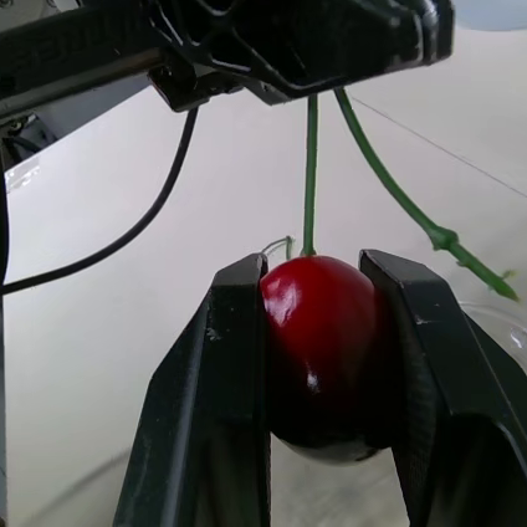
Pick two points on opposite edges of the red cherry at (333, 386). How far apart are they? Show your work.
Physical span ≈ 3.1 cm
Edge pixels: (327, 258), (337, 461)
Span in pixels = √((337 − 327)² + (461 − 258)²) = 203 px
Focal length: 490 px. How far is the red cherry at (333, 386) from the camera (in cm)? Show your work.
Depth = focal length × physical span ÷ span in pixels = 490 × 3.1 ÷ 203 = 7.5 cm
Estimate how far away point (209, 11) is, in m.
0.085
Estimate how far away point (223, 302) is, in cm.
7.4
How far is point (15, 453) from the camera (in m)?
0.326
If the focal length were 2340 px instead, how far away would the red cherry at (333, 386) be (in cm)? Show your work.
Depth = focal length × physical span ÷ span in pixels = 2340 × 3.1 ÷ 203 = 35.7 cm
